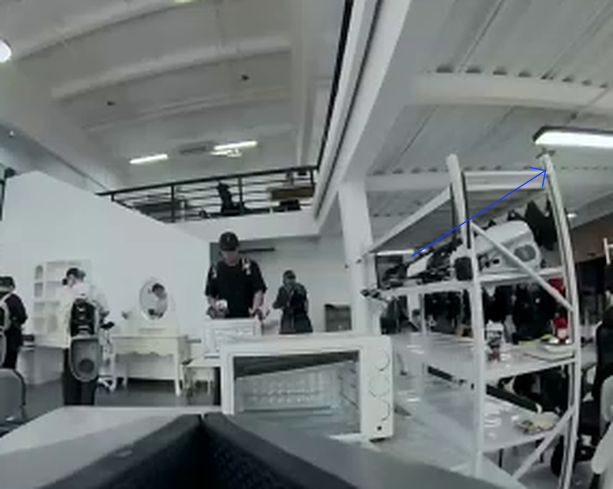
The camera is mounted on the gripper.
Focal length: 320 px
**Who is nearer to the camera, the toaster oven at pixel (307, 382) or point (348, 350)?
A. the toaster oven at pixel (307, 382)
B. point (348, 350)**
B.

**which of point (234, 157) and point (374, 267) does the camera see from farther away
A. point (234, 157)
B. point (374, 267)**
A.

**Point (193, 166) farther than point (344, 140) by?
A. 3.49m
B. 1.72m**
A.

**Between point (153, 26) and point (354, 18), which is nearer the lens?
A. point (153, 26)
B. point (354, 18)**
B.

